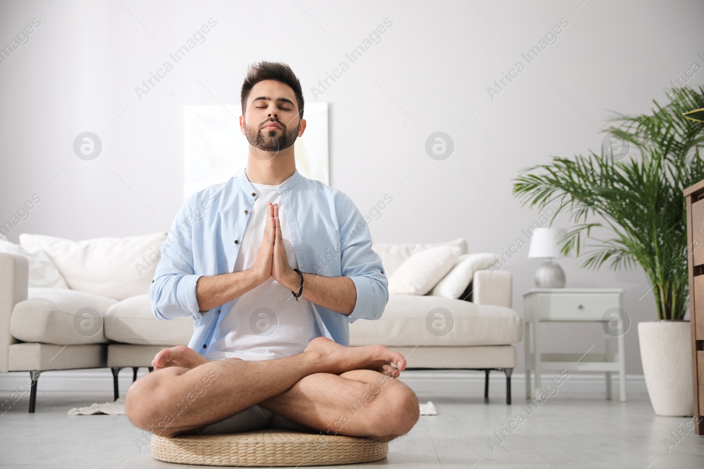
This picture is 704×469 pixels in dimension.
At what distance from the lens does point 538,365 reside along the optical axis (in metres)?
3.32

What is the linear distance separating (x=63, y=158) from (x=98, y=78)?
0.62 m

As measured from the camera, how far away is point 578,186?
2.95m

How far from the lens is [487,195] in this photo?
415cm

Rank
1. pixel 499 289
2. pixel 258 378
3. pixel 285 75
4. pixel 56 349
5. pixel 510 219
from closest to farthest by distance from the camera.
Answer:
pixel 258 378
pixel 285 75
pixel 56 349
pixel 499 289
pixel 510 219

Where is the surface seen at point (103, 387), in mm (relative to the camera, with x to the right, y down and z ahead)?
(-1611, 996, 3939)

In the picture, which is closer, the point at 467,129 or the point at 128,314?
the point at 128,314

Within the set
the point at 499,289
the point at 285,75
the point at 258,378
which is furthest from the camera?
the point at 499,289

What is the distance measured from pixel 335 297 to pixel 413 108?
2.95 m

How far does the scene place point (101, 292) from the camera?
3.58 m

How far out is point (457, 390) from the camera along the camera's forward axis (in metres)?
3.94

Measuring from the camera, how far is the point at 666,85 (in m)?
4.13

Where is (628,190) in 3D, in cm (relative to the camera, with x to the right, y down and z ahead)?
(129, -21, 285)

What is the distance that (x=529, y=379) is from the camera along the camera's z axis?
136 inches

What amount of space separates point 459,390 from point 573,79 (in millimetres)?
2262

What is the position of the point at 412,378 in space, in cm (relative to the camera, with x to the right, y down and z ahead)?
(39, 93, 393)

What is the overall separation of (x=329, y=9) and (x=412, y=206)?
1522 mm

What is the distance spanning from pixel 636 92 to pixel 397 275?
2.17m

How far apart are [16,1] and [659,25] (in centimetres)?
455

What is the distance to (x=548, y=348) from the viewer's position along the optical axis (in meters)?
4.01

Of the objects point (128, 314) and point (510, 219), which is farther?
point (510, 219)

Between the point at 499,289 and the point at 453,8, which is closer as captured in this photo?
the point at 499,289

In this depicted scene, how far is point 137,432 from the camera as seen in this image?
205cm
